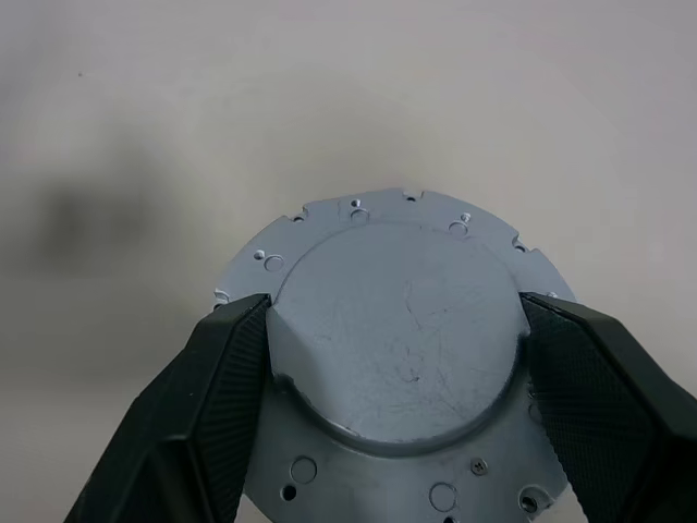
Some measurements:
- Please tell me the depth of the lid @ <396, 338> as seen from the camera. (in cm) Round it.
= 9
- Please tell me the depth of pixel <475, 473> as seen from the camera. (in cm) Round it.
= 8
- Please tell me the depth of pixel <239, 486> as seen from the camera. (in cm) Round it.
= 7
